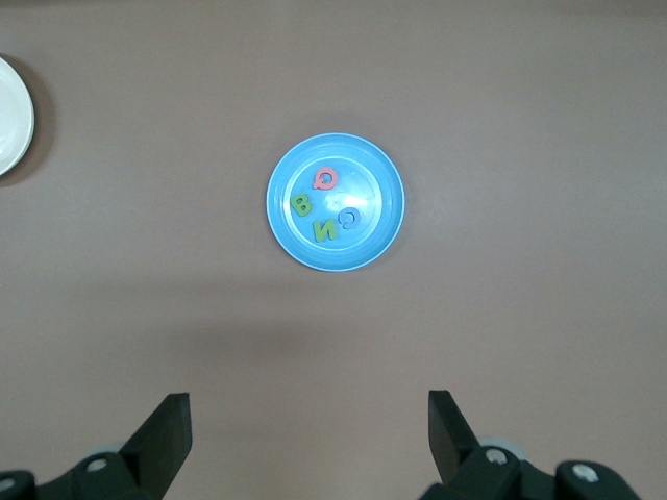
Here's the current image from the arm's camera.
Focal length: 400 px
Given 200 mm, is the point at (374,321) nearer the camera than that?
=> Nope.
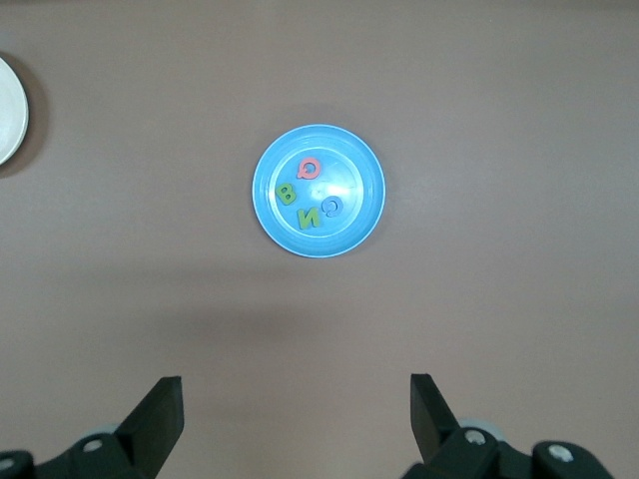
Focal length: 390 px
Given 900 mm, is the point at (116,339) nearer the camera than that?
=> Yep.
